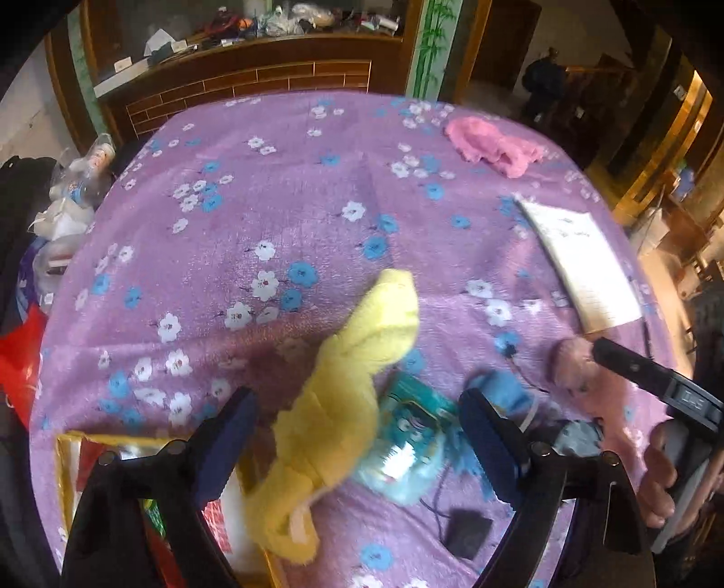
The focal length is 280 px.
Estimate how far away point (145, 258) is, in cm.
21.3
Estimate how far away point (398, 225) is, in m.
0.252
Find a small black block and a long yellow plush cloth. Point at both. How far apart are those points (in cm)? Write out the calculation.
Small black block: at (469, 534), depth ≈ 13.5 cm
Long yellow plush cloth: at (349, 394), depth ≈ 13.8 cm
Gap across the image ≈ 13.8 cm
Depth gap = 13.8 - 13.5 = 0.3 cm
Total distance = √(gap across the image² + depth gap²) = √(13.8² + 0.3²) = 13.8 cm
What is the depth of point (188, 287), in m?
0.205
